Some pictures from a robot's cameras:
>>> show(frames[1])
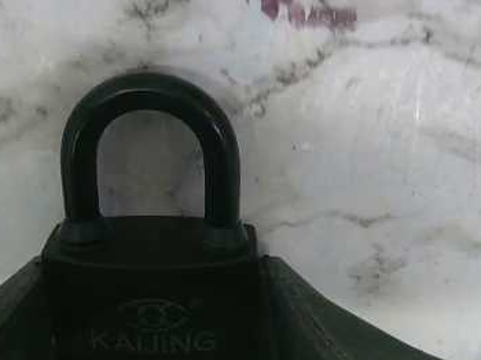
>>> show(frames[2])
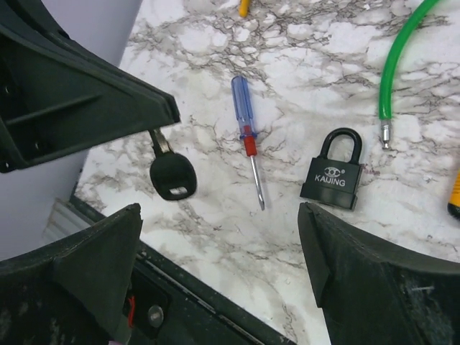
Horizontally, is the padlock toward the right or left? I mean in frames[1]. Left
